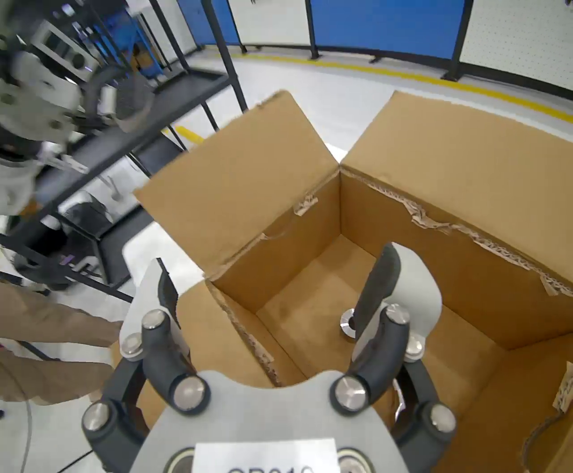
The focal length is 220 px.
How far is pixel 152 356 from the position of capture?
6.9cm

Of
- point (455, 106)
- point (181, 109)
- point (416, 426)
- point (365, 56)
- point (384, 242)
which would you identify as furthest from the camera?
point (365, 56)

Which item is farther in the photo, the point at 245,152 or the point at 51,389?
the point at 51,389

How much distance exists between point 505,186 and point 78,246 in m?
1.58

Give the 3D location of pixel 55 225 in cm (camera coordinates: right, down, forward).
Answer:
(-121.2, -8.6, 112.0)

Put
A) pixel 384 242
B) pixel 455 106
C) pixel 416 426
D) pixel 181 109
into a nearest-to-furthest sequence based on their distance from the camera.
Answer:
pixel 416 426 < pixel 455 106 < pixel 384 242 < pixel 181 109

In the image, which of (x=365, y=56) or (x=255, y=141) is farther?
(x=365, y=56)

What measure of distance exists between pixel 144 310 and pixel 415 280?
0.11m

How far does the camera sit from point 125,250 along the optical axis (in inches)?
21.29

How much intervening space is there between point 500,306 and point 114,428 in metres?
0.33

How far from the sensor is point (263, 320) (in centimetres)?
36.2

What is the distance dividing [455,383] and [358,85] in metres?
2.27

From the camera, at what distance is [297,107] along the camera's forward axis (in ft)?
0.88

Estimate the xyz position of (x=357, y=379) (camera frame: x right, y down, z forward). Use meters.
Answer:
(0.022, 0.038, 0.059)

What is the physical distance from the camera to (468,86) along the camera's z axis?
1.45m

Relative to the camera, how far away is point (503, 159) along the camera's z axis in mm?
195

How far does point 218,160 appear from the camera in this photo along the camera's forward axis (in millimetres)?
248

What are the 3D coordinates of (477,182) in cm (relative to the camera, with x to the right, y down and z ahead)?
(20.2, -6.0, 20.2)

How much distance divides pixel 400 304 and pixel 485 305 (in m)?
0.26

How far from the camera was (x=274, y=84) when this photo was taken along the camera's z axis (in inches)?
87.45

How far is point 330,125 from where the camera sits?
162.7 cm

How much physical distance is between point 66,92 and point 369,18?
101.21 inches

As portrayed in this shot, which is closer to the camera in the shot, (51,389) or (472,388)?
(472,388)
